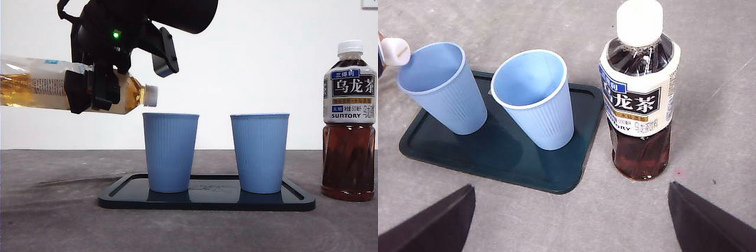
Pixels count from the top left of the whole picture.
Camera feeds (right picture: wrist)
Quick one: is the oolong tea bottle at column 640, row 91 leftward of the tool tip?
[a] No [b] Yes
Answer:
[a]
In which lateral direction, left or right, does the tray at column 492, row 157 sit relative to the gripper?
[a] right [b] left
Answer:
[b]
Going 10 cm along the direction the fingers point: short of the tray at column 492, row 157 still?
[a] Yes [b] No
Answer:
[a]
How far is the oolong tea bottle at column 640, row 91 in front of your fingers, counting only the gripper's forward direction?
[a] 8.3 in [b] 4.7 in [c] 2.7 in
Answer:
[b]
